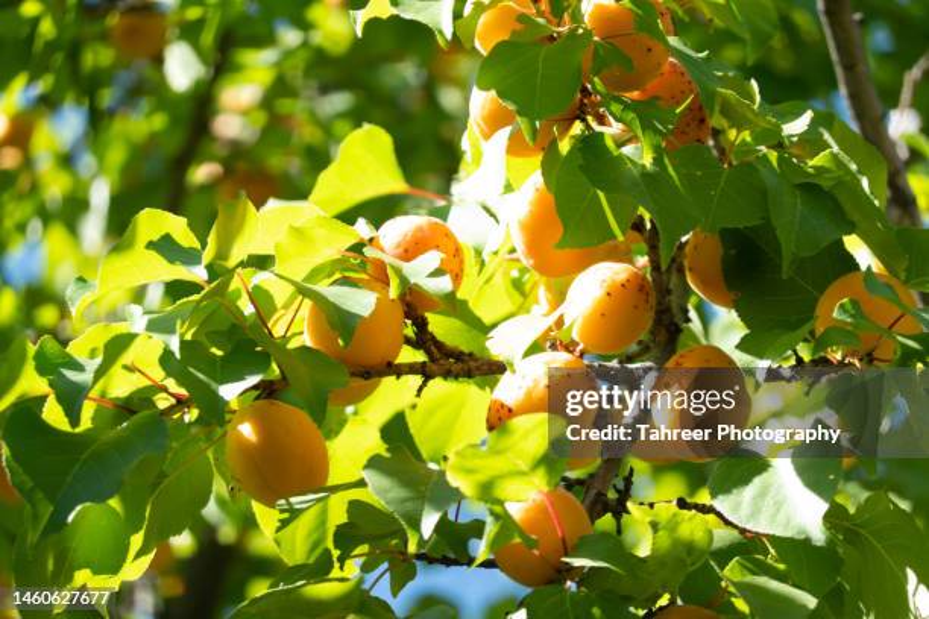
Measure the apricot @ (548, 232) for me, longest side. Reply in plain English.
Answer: I'd say 5 centimetres.
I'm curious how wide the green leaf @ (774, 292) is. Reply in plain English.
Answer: I'd estimate 5 centimetres.
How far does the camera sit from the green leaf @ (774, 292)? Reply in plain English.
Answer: Around 82 centimetres.
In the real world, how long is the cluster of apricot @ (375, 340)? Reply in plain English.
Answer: Around 13 centimetres long.
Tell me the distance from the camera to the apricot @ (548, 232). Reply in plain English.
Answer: 82 centimetres.
